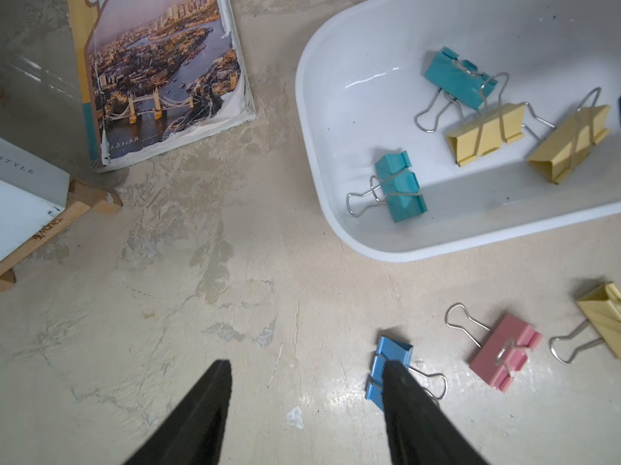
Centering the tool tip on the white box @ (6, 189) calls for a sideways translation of 20.5 centimeters to the left.
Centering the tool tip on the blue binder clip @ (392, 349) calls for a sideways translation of 6.5 centimeters to the right.
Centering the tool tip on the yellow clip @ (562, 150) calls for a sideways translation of 18.0 centimeters to the right.
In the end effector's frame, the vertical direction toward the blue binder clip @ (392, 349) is down.
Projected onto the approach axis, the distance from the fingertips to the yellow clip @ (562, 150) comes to 12.4 centimeters.
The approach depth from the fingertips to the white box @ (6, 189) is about 10.6 centimeters.
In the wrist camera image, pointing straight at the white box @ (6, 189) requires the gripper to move up.
